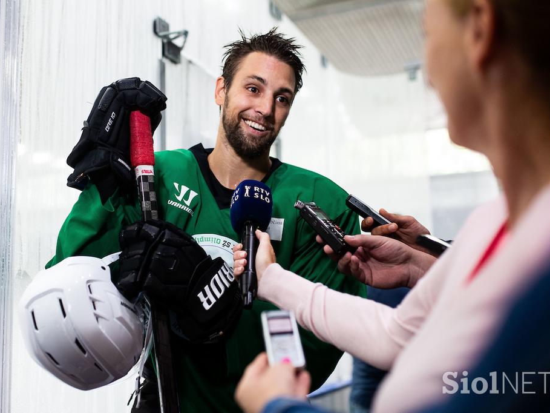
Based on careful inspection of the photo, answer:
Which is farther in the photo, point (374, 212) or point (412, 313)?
point (374, 212)

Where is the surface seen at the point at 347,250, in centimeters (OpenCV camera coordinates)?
(19, 11, 140)

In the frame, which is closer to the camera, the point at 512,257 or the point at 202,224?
the point at 512,257

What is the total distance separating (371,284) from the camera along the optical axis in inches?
57.9

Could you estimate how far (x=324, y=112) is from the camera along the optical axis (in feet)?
19.1

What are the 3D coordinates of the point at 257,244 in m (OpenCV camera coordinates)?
(-0.04, 0.09, 1.31)

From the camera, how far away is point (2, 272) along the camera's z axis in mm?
1868

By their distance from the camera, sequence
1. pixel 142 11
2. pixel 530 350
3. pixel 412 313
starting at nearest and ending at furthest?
pixel 530 350, pixel 412 313, pixel 142 11

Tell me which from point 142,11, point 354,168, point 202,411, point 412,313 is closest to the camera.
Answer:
point 412,313

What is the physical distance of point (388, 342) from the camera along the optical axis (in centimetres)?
89

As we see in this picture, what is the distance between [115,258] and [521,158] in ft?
3.75

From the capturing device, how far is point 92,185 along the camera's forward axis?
1.47m

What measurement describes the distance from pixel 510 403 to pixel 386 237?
99cm

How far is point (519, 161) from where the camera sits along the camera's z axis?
1.76 feet

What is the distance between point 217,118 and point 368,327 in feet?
8.50

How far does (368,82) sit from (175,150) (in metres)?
5.42

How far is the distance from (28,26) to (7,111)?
14.0 inches

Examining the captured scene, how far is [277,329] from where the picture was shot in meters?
0.71

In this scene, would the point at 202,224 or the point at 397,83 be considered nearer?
the point at 202,224

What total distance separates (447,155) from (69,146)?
486cm

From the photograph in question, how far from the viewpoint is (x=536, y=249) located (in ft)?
1.49

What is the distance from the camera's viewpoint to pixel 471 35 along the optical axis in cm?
55

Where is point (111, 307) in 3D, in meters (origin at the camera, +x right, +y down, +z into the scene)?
(-0.39, 0.24, 1.30)
